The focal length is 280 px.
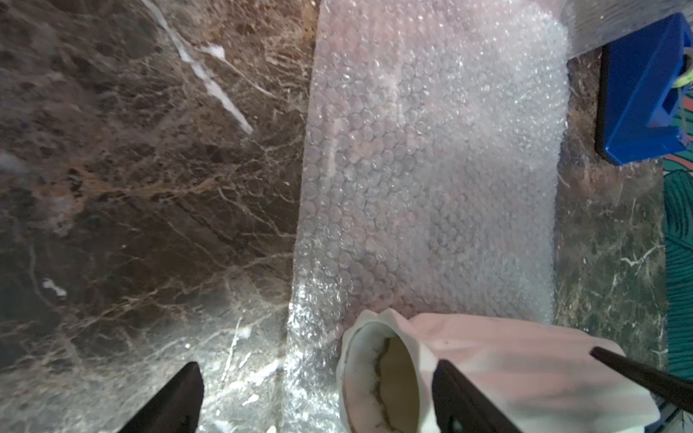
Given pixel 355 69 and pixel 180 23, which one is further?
pixel 355 69

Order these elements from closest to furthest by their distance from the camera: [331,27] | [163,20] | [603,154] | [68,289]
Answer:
[68,289] → [163,20] → [331,27] → [603,154]

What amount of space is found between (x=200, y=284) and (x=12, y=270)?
0.070 meters

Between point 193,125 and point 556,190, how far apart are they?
1.218ft

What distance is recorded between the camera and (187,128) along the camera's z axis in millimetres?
132

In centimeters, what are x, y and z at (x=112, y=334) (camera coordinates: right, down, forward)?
(-10.3, 4.9, 11.5)

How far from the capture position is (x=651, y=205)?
1.712 ft

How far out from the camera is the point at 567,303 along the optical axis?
0.355 metres

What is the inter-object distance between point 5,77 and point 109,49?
1.50 inches

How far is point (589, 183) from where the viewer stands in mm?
394

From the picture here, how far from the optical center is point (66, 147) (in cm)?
10.6

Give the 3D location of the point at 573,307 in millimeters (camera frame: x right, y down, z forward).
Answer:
(262, 100, 364)

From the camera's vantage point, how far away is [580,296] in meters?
0.373

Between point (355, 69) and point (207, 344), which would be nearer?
point (207, 344)

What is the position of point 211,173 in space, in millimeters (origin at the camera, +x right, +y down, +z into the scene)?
(-70, -21, 139)

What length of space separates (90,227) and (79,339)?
4.4cm

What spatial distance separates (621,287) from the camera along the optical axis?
44.7cm

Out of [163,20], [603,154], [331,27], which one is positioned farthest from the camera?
[603,154]

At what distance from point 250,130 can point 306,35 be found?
68mm

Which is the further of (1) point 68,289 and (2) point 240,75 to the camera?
(2) point 240,75

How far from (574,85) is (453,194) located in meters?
0.265

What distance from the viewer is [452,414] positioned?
0.086m

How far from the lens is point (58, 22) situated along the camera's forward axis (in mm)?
105
